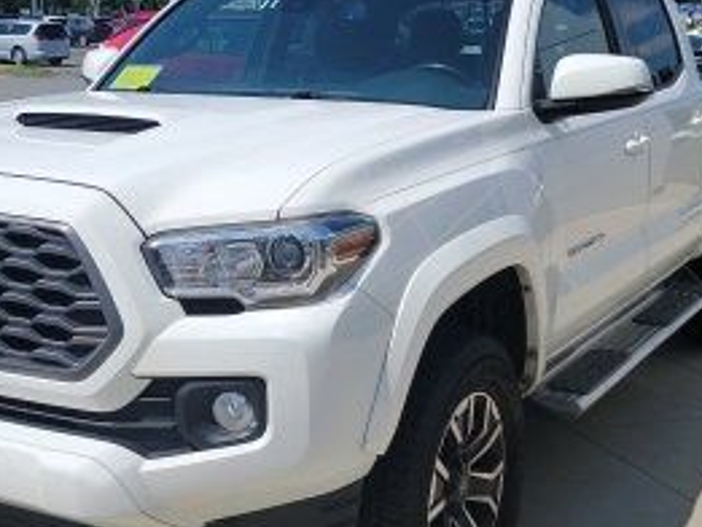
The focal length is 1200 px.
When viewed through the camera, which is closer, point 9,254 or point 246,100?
point 9,254

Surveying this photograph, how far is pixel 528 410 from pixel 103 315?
2.88 metres

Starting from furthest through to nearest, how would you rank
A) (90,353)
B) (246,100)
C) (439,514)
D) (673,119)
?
1. (673,119)
2. (246,100)
3. (439,514)
4. (90,353)

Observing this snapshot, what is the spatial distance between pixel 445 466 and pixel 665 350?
3.33 m

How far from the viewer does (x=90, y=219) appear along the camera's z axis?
264 centimetres

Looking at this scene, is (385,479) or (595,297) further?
(595,297)

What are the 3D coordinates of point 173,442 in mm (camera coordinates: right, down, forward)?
(-393, 392, 2666)

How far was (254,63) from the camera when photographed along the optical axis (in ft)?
13.6

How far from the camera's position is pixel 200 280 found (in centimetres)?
266

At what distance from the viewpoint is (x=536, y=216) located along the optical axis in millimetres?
3538

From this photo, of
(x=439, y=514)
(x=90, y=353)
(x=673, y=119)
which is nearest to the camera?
(x=90, y=353)

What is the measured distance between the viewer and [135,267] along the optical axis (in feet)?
8.66

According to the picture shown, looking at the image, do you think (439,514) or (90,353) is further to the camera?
(439,514)

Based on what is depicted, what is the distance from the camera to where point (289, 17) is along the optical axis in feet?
14.0

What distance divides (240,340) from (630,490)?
2.30m

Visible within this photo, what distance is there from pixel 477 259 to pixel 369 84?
0.97m

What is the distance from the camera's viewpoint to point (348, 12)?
13.7ft

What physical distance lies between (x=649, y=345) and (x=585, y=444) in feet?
1.79

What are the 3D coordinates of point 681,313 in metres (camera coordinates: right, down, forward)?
(1.38, 0.20, 5.12)

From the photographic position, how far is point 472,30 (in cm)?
391

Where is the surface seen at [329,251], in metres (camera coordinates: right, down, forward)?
(-0.05, -0.03, 2.70)

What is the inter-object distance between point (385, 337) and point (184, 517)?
602 millimetres

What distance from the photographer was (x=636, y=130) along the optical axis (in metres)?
4.42
